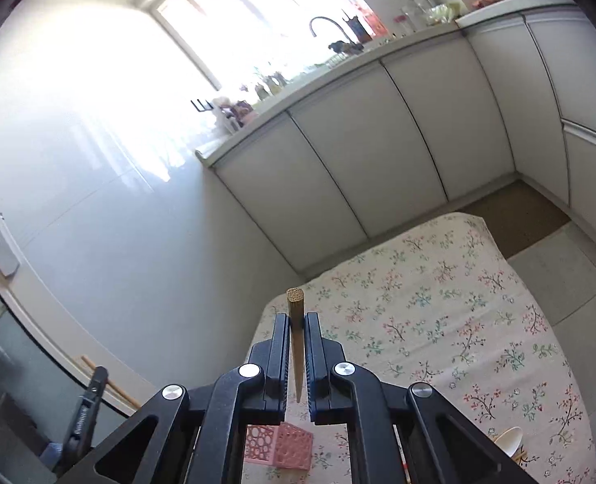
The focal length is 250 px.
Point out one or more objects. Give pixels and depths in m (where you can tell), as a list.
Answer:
- pink perforated square utensil holder [280,446]: 0.254 m
- white plastic spoon [509,440]
- tapered brown wooden chopstick [296,308]: 0.114 m
- flower-printed cloth-covered table [447,328]: 0.344 m

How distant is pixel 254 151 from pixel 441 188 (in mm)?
788

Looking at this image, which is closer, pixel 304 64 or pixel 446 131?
pixel 446 131

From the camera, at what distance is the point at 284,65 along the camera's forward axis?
4.062ft

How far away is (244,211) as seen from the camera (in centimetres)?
110.4

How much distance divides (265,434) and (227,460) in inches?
15.24

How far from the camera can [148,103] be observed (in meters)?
0.796

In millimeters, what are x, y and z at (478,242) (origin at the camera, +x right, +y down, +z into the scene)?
(371, -5, 420)

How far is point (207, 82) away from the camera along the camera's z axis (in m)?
1.338

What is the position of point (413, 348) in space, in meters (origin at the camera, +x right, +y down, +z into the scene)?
(0.194, 0.174, 0.358)

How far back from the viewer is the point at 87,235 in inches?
17.68

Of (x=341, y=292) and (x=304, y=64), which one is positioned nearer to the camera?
(x=341, y=292)

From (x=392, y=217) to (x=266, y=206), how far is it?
54.5 centimetres

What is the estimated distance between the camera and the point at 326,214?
41.87 inches

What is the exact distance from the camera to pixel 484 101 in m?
0.673

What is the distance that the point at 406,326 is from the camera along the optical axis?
40.1cm

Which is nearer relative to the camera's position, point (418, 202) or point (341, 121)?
point (341, 121)

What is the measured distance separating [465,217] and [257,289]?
2.464 ft
